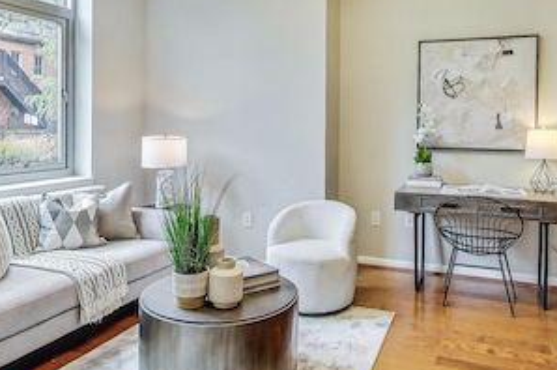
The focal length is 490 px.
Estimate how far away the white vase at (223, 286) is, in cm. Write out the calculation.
Opposite edges: (225, 256), (225, 309)
Real span: about 25.0 cm
Span in the image = 309 - 256 = 53 px
Distance from the camera = focal length * real span / span in the image = 490 * 25.0 / 53 = 231.1 cm
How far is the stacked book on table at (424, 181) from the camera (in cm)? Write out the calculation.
Opposite edges: (405, 182), (442, 182)
Real span: about 30.9 cm
Span in the image = 442 - 405 = 37 px
Distance from the camera = focal length * real span / span in the image = 490 * 30.9 / 37 = 409.2 cm
